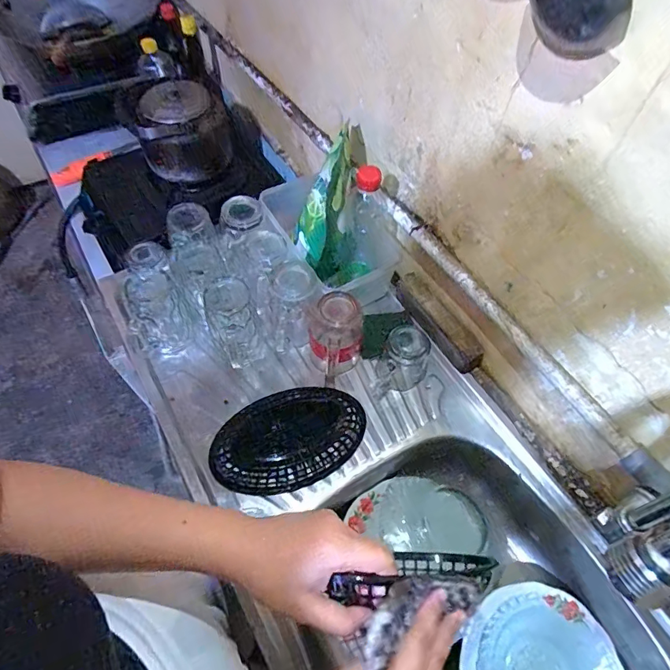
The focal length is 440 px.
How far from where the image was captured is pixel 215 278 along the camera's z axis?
616 millimetres

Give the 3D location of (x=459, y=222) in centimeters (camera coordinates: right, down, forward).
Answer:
(16.8, -15.2, 60.0)

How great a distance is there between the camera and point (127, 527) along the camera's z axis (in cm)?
33.9

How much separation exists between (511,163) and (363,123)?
0.289m

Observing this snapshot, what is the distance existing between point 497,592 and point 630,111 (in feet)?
1.884

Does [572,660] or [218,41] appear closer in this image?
[572,660]

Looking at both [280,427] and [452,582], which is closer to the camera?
[452,582]

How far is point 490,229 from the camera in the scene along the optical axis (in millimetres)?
556

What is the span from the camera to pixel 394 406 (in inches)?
26.46

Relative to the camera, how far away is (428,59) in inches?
20.41

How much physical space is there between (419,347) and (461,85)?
0.333m

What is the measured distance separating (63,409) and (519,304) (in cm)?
146.2

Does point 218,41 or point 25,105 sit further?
point 25,105

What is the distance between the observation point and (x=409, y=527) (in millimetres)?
638

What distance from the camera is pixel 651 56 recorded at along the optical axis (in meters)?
0.334

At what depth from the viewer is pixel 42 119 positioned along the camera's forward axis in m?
1.193

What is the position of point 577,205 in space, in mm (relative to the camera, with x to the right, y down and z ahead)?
(242, -130, 444)

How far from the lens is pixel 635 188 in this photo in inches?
15.25

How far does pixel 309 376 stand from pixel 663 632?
58.0 centimetres

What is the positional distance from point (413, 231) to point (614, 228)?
286mm

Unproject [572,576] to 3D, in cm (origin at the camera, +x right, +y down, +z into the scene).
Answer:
(33.2, 33.8, 62.1)

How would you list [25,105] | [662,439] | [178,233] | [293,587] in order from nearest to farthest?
1. [293,587]
2. [662,439]
3. [178,233]
4. [25,105]

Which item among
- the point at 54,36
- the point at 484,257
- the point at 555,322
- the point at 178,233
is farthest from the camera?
the point at 54,36
